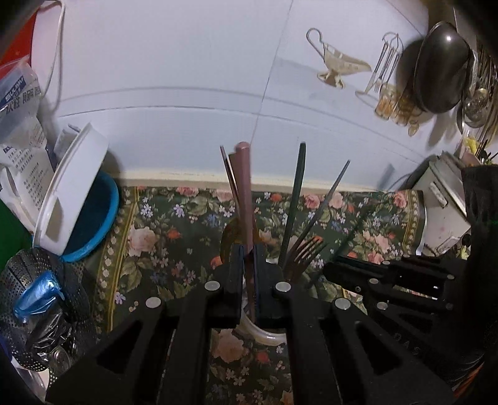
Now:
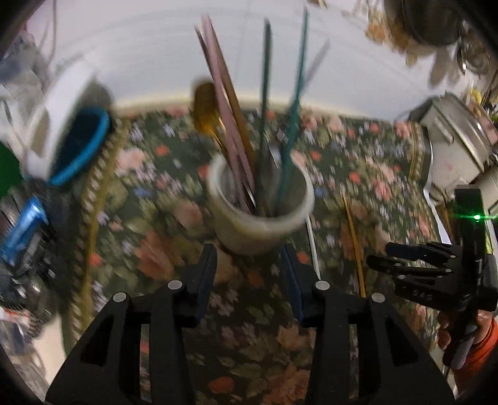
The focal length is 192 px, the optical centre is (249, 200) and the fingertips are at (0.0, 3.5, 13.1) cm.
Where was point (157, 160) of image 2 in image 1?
[168, 243]
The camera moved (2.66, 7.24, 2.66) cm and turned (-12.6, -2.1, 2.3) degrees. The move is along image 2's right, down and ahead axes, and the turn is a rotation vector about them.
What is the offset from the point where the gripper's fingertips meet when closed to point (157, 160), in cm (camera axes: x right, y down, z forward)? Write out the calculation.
In image 1: (168, 243)
Lens distortion: too large to triangulate
Depth by eye ≈ 26.4 cm
Right of the camera ≈ -14.1 cm
Down from the camera ≈ -6.2 cm
From the fingertips = (right, down, depth) - fingertips = (-14.1, -6.2, 26.4) - (0.0, 3.5, 13.1) = (-14.1, -9.7, 13.3) cm
Would the fingertips close on that exact spot? no
